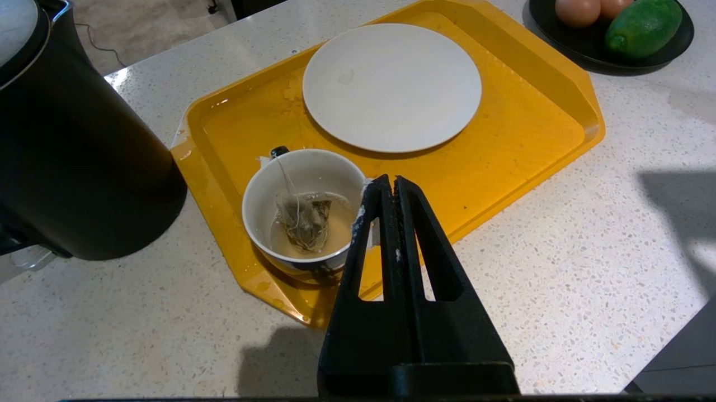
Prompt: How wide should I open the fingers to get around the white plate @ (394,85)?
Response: 20.3cm

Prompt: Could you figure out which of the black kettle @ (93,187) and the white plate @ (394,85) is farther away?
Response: the white plate

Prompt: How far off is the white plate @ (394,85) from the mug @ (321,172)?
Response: 19.7cm

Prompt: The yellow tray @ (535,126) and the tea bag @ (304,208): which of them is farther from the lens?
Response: the yellow tray

